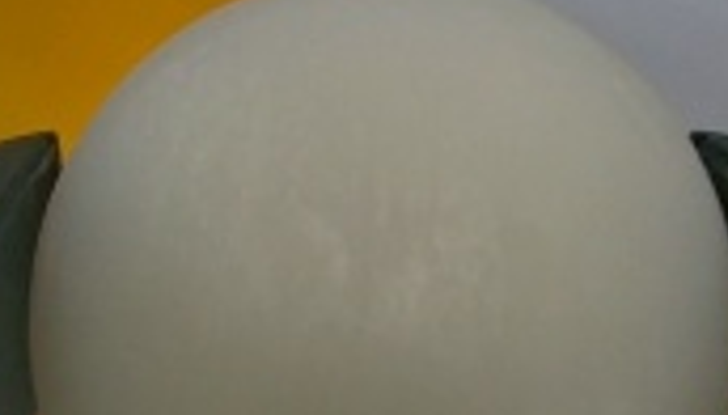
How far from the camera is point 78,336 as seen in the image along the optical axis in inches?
3.07

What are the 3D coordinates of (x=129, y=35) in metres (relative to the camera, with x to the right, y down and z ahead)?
(-0.033, -0.024, 0.126)

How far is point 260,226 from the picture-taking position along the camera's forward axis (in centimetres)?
7.3

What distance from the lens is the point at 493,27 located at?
0.08 meters

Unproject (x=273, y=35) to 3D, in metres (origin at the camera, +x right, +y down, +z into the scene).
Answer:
(-0.008, -0.015, 0.081)

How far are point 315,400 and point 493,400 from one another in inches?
0.53

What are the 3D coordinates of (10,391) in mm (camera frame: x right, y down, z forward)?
(-31, 16, 79)

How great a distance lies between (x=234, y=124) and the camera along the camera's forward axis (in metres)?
0.08

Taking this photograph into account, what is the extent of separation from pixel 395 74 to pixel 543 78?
0.01 m

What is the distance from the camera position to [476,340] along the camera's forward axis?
0.235 feet

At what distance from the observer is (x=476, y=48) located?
0.264 feet

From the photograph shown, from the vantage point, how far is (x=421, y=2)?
84 mm

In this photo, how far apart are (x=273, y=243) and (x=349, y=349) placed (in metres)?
0.01

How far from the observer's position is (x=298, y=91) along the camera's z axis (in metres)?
0.08

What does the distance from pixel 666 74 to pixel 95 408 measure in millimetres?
124

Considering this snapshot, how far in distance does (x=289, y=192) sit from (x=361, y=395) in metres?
0.02

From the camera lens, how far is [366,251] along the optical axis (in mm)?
72
